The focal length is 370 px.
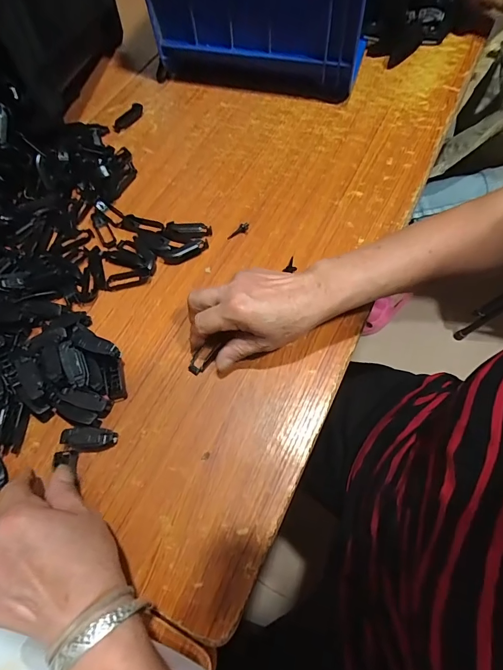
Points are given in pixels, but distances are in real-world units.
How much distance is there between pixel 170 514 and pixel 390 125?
0.566 meters

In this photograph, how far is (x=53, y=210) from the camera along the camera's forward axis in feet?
1.577

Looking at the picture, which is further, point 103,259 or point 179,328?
point 103,259

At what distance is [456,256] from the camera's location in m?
0.332

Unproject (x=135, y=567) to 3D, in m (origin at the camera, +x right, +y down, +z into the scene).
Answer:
(-0.097, 0.195, 0.310)

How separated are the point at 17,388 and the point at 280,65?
0.546 m

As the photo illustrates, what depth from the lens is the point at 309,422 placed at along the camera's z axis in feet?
1.175

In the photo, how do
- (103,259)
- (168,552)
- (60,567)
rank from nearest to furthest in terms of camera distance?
(60,567) → (168,552) → (103,259)

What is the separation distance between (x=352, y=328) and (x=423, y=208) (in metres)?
0.405

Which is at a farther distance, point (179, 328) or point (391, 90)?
point (391, 90)

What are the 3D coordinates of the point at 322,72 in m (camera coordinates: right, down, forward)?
(0.101, -0.373, 0.526)

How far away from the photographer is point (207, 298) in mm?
352

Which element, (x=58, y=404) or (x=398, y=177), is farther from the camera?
(x=398, y=177)

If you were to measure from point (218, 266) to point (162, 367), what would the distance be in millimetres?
138

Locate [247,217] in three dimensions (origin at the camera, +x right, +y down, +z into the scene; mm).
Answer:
(-4, -150, 473)

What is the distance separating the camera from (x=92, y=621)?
22.4 centimetres

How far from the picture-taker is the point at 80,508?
11.02 inches

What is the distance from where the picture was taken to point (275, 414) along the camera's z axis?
361mm

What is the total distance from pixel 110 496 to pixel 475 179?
74.1 cm

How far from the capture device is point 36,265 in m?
0.436

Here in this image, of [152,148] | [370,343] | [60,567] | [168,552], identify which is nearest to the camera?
[60,567]

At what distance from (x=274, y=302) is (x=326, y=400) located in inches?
4.51

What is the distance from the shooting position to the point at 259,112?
555mm
